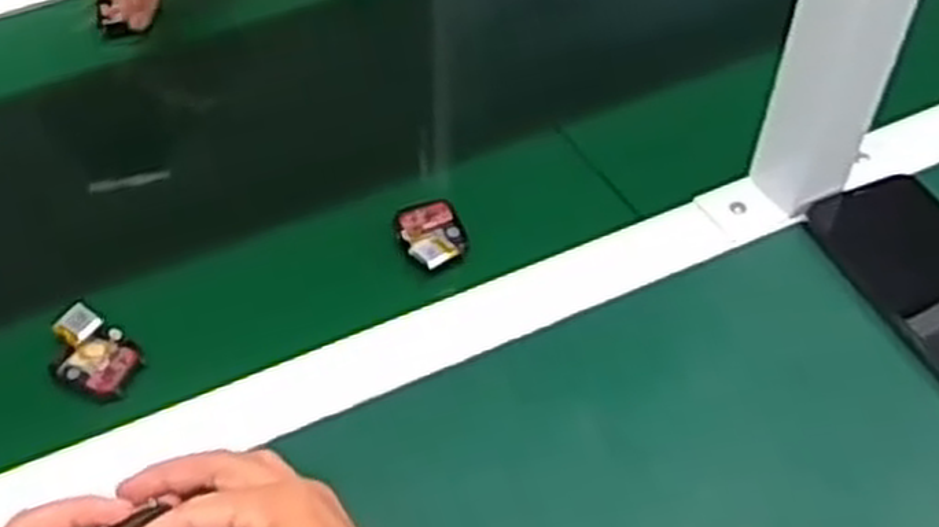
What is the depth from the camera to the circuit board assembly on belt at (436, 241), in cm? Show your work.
Edges: (418, 204), (445, 268)
Actual span across the line of sight ≈ 4.2 cm
Apparent span = sqrt((445 - 418)^2 + (268 - 204)^2) = 69 px
Focal length ≈ 1060 px
Depth = focal length * actual span / apparent span = 1060 * 4.2 / 69 = 64.5 cm
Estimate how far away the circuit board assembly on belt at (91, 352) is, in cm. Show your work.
Edges: (52, 325), (130, 382)
Actual span across the line of sight ≈ 5.3 cm
Apparent span = sqrt((130 - 52)^2 + (382 - 325)^2) = 97 px
Depth = focal length * actual span / apparent span = 1060 * 5.3 / 97 = 57.9 cm
